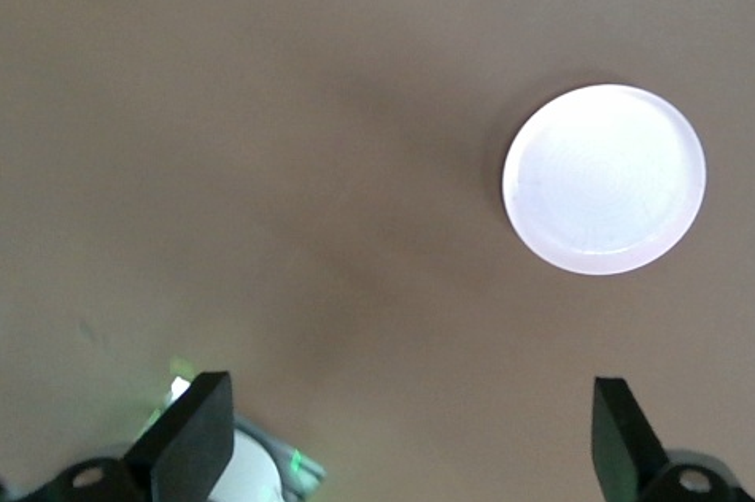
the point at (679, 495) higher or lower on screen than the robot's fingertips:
lower
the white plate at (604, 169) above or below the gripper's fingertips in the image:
above
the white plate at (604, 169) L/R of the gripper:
right
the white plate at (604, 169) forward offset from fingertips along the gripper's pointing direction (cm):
41.6
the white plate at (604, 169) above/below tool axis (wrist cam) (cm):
up by 1.0
